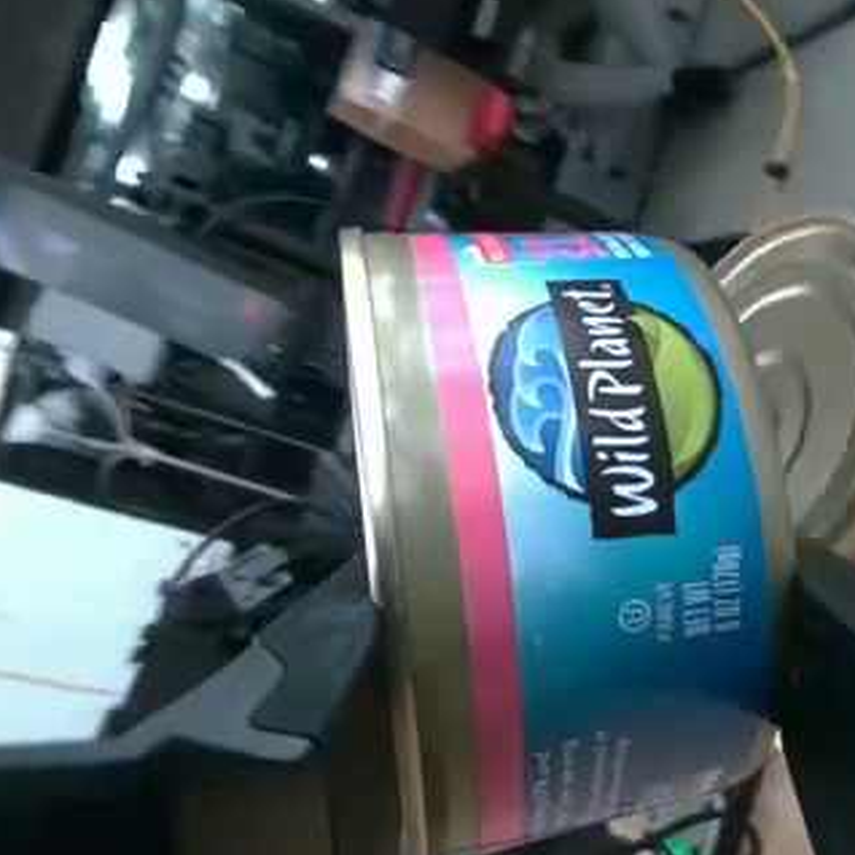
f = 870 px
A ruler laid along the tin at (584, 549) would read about 66 mm.
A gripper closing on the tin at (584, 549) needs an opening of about 43 mm.
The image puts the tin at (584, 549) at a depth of 85 mm.
